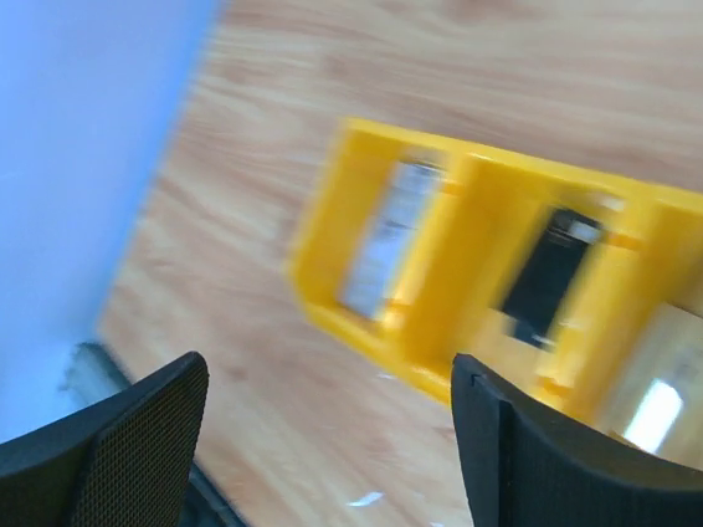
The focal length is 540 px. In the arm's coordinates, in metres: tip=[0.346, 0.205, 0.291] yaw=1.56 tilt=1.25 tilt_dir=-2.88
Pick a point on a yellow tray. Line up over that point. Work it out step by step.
Yellow tray: at (675, 226)
Spot straight below the gripper: (594, 417)
Gap right in the image: about 0.070 m
Gap up in the image: about 0.095 m
Image right, in the arm's axes = (cos(yaw), sin(yaw)) = (cos(1.56), sin(1.56)) = (0.011, 1.000)
Image up, in the arm's axes = (-sin(yaw), cos(yaw)) = (-1.000, 0.011)
Move = gap right * image right + gap up * image up = 0.070 * (0.011, 1.000) + 0.095 * (-1.000, 0.011) = (-0.094, 0.071) m
New position = tip + move = (0.346, 0.205) + (-0.094, 0.071) = (0.252, 0.276) m
Length of the move = sqrt((-0.094)^2 + 0.071^2) = 0.118 m
Lined up already (within 0.02 m)? 0.118 >= 0.02, so no
